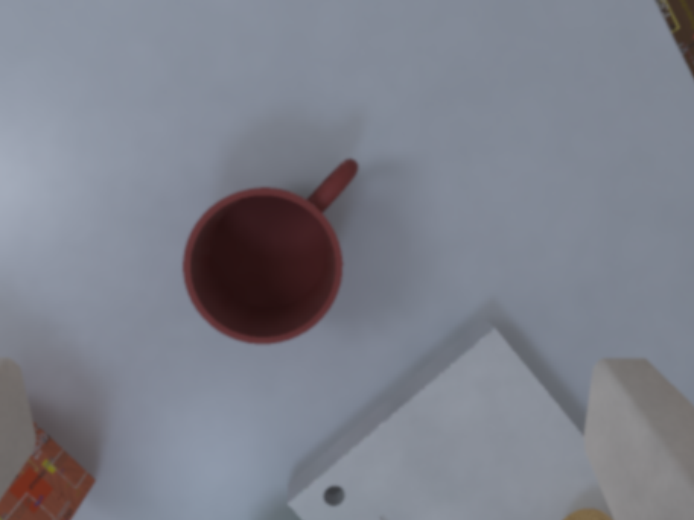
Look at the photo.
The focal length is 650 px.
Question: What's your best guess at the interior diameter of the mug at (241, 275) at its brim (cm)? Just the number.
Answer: 7.6

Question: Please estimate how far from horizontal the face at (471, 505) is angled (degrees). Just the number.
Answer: 0

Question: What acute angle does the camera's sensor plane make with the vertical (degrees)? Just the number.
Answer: 81

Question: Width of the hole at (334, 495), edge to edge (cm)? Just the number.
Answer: 1.3

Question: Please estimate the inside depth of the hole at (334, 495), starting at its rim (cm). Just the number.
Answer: 1.6

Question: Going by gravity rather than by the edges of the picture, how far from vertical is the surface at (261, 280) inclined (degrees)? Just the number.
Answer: 90

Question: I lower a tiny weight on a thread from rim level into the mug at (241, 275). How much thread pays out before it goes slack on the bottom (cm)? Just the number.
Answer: 6.7

